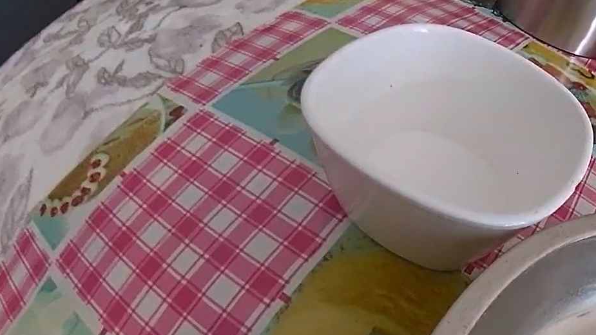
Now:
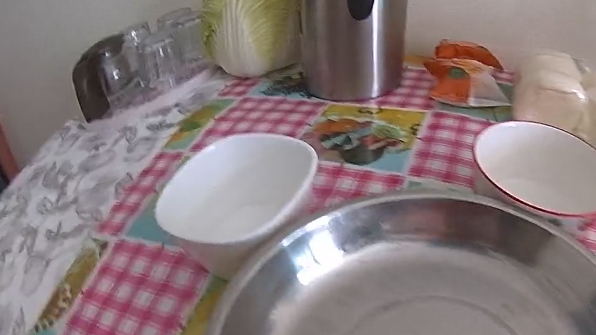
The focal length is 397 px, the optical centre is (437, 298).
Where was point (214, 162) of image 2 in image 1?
[409, 50]
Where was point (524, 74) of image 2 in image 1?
out of view
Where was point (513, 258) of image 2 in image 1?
out of view
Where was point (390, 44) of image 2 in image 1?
out of view
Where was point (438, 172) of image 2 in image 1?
out of view
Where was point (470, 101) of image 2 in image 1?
out of view
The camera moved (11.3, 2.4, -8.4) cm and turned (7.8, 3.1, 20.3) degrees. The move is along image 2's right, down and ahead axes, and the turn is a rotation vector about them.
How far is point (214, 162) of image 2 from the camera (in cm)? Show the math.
Match in image 1: (409, 50)
Lens distortion: too large to triangulate
Depth by eye ~ 25.7 cm
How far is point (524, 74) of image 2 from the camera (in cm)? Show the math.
Match in image 1: out of view, so can't triangulate
Depth by eye ~ 37.6 cm
